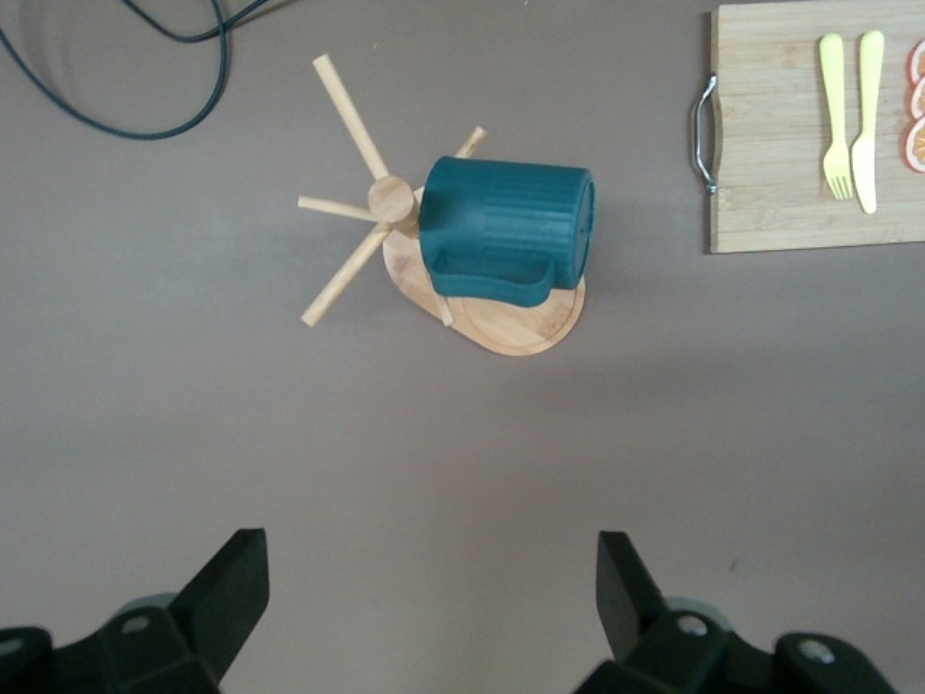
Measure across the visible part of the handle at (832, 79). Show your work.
Real size ≈ 10.1 cm
Edge pixels: (831, 33), (834, 140)
Apparent size = sqrt((834 - 831)^2 + (140 - 33)^2) = 107 px
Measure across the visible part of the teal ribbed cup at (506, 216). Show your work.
Real size ≈ 8.7 cm
Edge pixels: (499, 299), (511, 162)
Apparent size = sqrt((511 - 499)^2 + (299 - 162)^2) = 138 px
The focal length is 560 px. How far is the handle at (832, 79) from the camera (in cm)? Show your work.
Depth = focal length * real size / apparent size = 560 * 10.1 / 107 = 52.9 cm
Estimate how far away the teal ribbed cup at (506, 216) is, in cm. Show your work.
Depth = focal length * real size / apparent size = 560 * 8.7 / 138 = 35.3 cm
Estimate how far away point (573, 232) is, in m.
0.328
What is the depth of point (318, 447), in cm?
61.0
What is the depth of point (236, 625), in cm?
13.3
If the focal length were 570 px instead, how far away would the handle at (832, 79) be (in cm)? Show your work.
Depth = focal length * real size / apparent size = 570 * 10.1 / 107 = 53.8 cm
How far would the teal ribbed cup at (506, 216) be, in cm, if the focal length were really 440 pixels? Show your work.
Depth = focal length * real size / apparent size = 440 * 8.7 / 138 = 27.7 cm
